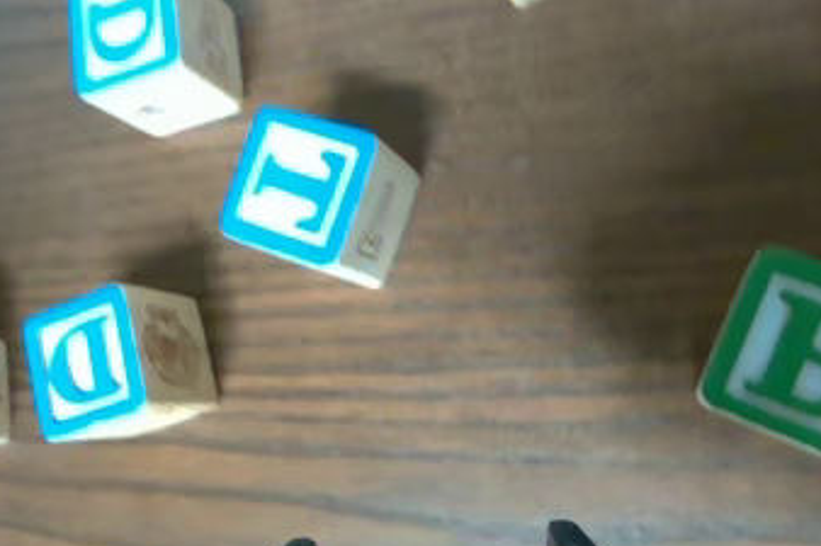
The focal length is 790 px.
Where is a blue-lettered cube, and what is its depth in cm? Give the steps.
Location: (156, 35)
Opposite edges: (71, 54), (235, 36)
Size in pixels = √((235 − 71)² + (54 − 36)²) = 165 px
Real size ≈ 4.1 cm
Depth = focal length × real size / size in pixels = 790 × 4.1 / 165 = 19.6 cm
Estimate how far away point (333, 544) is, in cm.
18.9
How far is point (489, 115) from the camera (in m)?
0.188
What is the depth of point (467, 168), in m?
0.188
